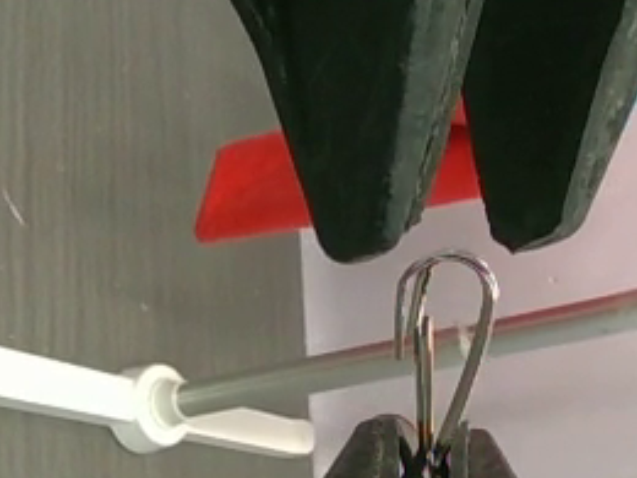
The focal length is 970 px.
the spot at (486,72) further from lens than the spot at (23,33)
No
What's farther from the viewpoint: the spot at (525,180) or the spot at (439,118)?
spot at (525,180)
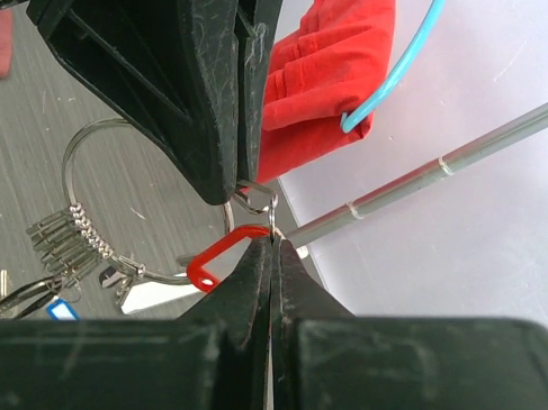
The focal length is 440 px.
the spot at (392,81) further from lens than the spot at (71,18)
Yes
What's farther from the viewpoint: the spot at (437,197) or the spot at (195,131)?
spot at (437,197)
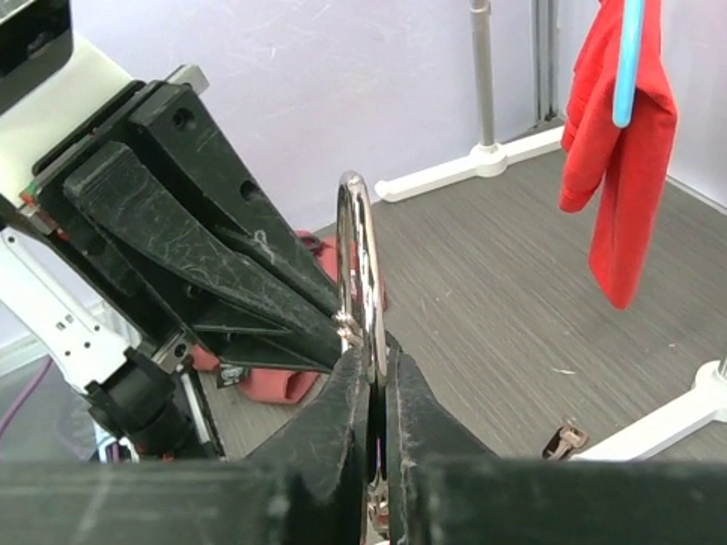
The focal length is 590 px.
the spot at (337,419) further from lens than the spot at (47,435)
No
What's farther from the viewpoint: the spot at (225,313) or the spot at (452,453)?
spot at (225,313)
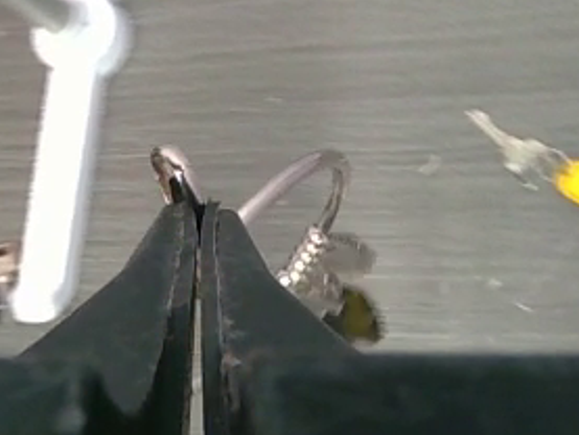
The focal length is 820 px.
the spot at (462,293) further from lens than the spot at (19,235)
No
